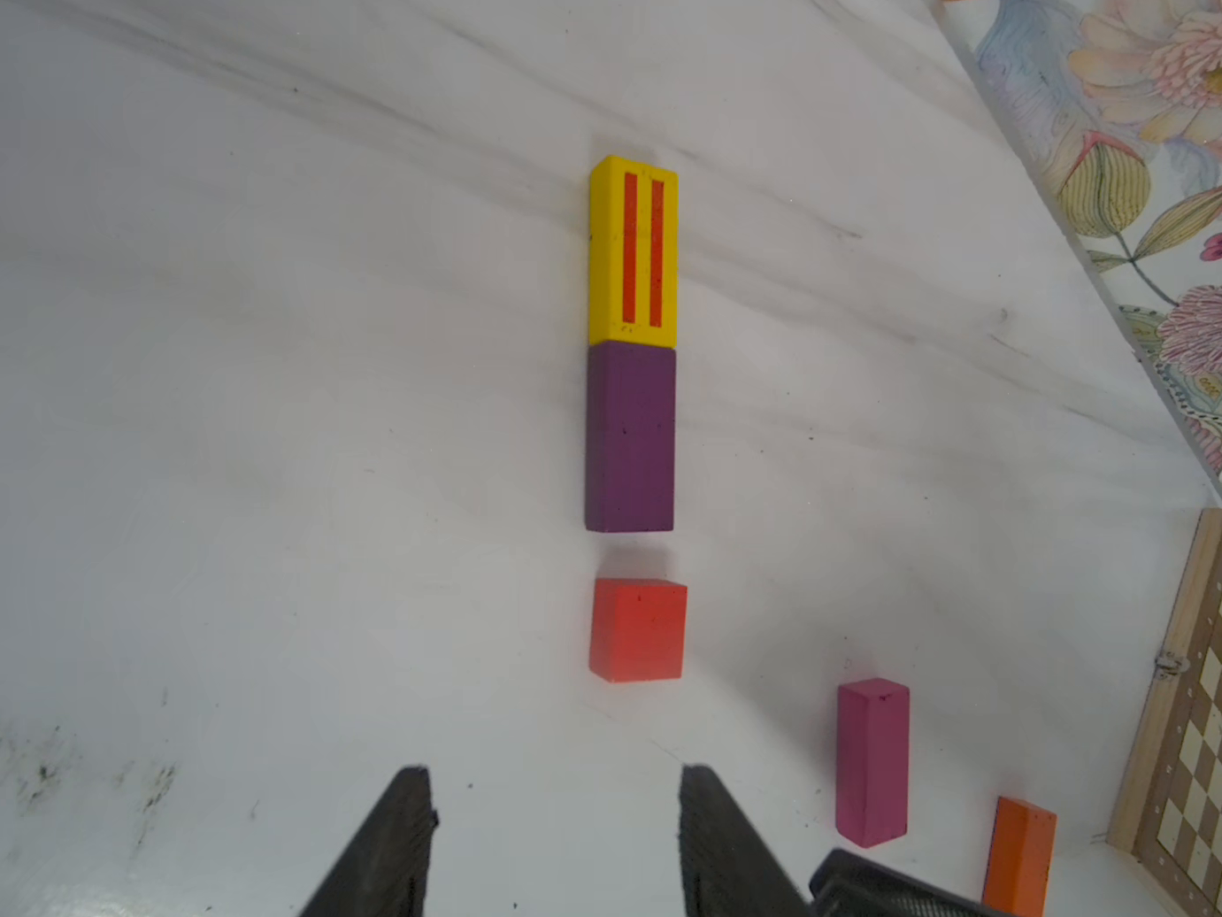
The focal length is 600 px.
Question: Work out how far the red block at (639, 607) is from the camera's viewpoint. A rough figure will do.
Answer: 8 inches

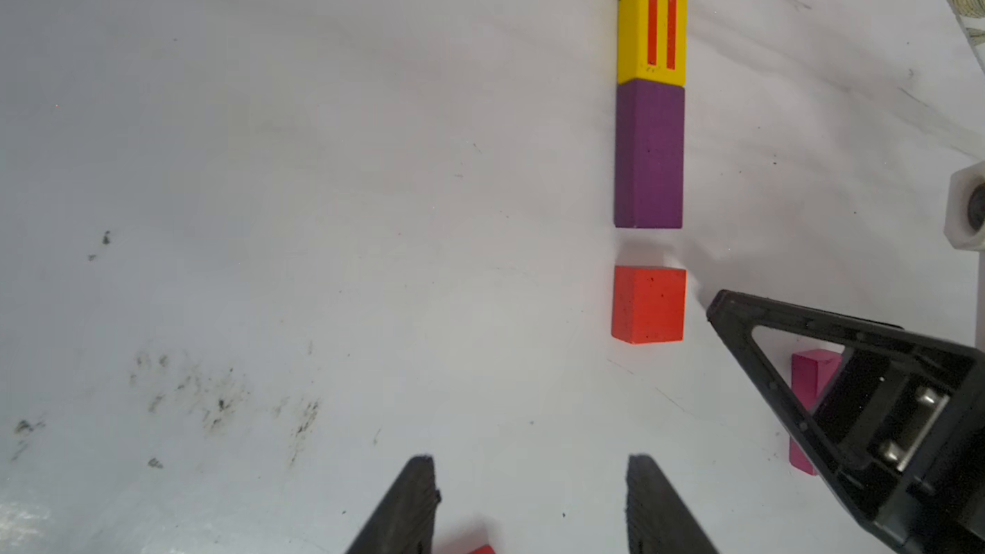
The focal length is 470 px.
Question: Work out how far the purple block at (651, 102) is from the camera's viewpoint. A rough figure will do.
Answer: 8 inches

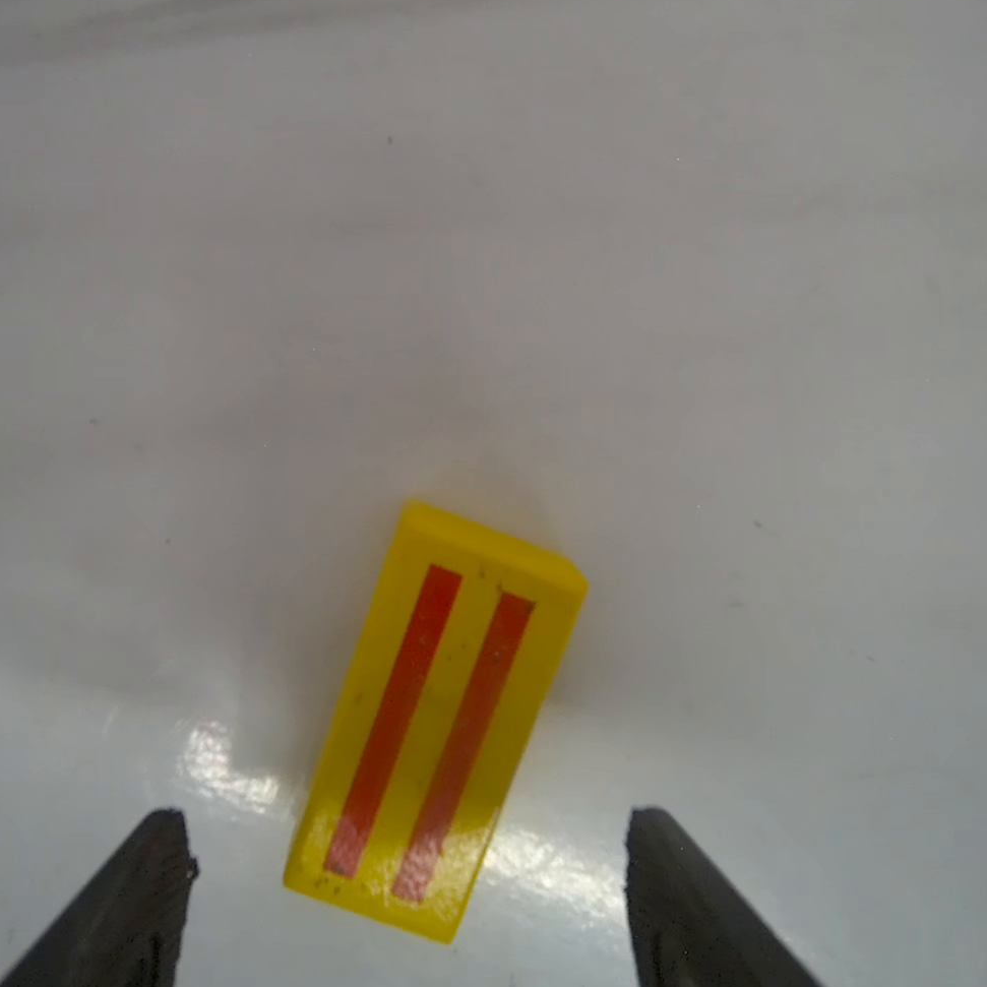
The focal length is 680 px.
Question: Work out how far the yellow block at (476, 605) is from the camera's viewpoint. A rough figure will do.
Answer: 4 inches

